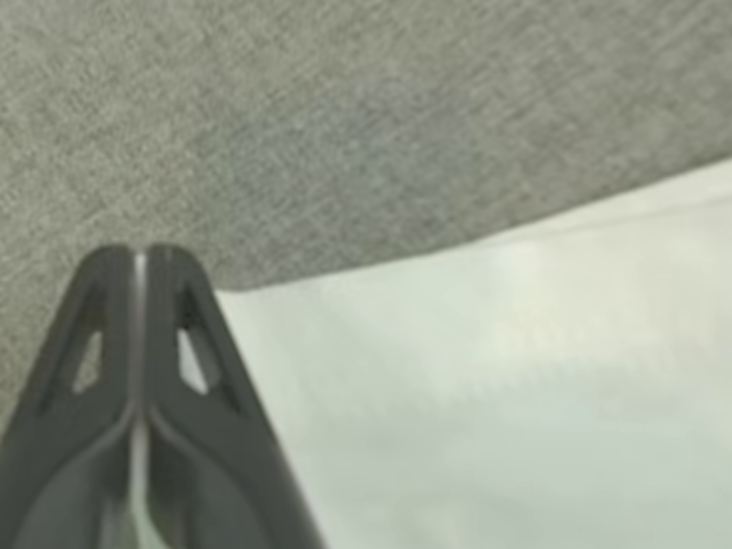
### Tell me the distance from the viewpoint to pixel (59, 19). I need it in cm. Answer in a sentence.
It's 12.1 centimeters away.

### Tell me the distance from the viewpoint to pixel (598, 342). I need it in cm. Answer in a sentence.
It's 12.1 centimeters away.

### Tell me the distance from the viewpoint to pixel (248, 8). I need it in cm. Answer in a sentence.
It's 12.4 centimeters away.

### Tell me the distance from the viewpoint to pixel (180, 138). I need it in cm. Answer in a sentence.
It's 11.9 centimeters away.

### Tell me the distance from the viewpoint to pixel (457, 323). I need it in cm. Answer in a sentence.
It's 11.9 centimeters away.

